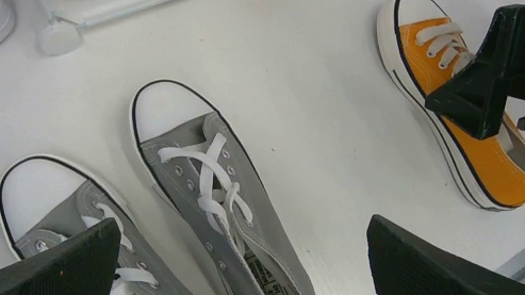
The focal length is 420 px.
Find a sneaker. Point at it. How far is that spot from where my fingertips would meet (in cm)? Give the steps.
Where the fingertips would meet: at (239, 226), depth ~ 14.9 cm
Sneaker: at (197, 165), depth ~ 31.9 cm
Forward = object depth - fingertip depth = 31.9 - 14.9 = 17.0 cm
Right of the fingertips ~ -3.4 cm
Down from the fingertips ~ -2.5 cm
Total distance = sqrt(forward**2 + right**2 + down**2) = sqrt(17.0**2 + (-3.4)**2 + (-2.5)**2) = 17.5 cm
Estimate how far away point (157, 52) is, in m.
0.418
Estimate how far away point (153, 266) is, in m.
0.293
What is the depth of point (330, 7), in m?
0.466
